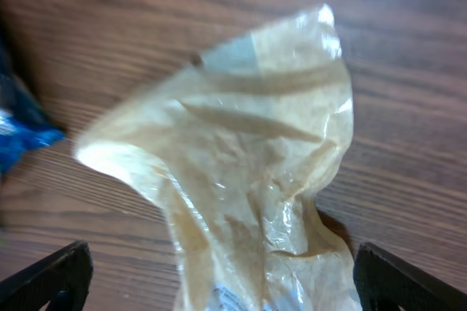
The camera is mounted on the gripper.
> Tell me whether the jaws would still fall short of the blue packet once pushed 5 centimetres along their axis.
Yes.
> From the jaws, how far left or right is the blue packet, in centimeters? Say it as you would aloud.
Left: fourteen centimetres.
